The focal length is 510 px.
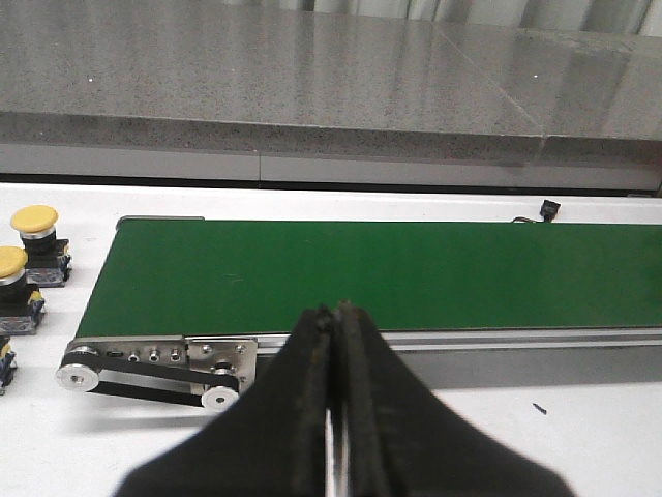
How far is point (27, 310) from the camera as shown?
0.429 metres

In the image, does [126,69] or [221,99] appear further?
[126,69]

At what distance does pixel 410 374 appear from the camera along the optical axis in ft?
0.278

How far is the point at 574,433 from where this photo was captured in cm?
41.2

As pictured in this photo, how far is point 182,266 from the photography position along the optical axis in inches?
17.02

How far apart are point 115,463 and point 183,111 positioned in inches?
16.07

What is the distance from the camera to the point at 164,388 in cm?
37.2

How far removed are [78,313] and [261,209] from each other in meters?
0.242

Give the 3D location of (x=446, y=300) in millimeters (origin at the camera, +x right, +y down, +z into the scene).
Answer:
(96, 63, 425)

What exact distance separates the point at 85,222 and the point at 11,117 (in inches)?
5.84

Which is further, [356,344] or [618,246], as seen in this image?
[618,246]

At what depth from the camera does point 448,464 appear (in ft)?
0.198

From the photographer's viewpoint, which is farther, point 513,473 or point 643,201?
point 643,201

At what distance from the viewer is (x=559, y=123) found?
709 millimetres

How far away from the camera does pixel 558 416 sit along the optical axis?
423 millimetres

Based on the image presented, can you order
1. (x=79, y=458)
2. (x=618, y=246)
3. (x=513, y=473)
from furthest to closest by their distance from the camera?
(x=618, y=246) → (x=79, y=458) → (x=513, y=473)

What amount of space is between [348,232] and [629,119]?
0.516 meters

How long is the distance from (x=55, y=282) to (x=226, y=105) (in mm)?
297

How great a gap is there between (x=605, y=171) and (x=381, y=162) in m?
0.328

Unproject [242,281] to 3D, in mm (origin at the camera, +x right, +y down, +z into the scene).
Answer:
(-75, 46, 423)

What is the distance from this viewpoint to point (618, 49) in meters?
1.116

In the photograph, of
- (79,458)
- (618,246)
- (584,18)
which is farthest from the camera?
(584,18)

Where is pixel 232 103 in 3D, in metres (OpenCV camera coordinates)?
(-0.130, -0.160, 0.665)
